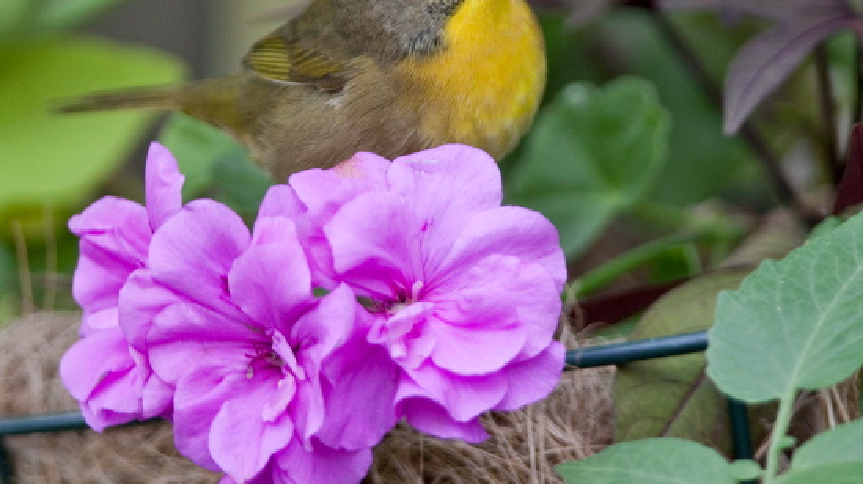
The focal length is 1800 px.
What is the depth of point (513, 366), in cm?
27.6
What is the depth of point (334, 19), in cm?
37.8
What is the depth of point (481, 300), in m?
0.28
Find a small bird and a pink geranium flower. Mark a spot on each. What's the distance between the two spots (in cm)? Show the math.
Small bird: at (384, 55), depth ≈ 36.5 cm
Pink geranium flower: at (442, 277), depth ≈ 28.1 cm
Difference across the image ≈ 3.9 cm
Depth difference = 36.5 - 28.1 = 8.4 cm
Straight-line distance = √(difference across the image² + depth difference²) = √(3.9² + 8.4²) = 9.3 cm
